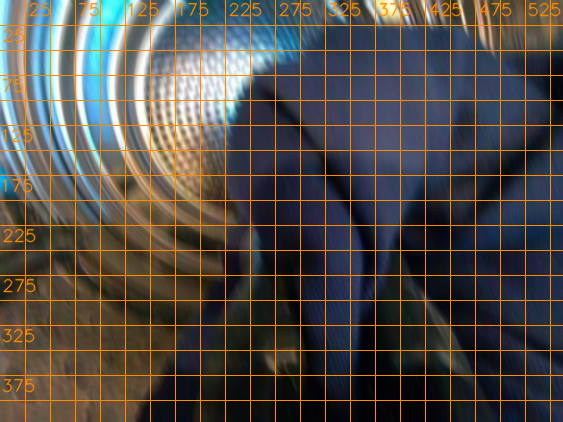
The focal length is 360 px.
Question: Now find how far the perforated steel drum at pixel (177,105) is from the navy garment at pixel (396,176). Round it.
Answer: roughly 47cm

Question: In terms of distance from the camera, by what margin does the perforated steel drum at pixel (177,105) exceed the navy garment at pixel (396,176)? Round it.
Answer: The gap is 42cm.

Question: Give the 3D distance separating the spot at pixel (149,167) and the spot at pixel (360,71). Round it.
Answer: About 45cm, straight-line.

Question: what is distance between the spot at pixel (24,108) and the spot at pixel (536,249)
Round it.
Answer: About 45cm.

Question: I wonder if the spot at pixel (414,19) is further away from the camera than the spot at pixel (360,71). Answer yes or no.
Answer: yes

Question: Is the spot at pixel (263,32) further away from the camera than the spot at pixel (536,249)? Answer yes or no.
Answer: yes

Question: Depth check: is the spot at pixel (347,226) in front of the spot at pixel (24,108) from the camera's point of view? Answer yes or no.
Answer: yes

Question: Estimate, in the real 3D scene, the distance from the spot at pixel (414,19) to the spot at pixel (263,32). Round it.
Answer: Estimated: 20cm.

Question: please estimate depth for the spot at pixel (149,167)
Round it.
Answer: Maybe 47cm.

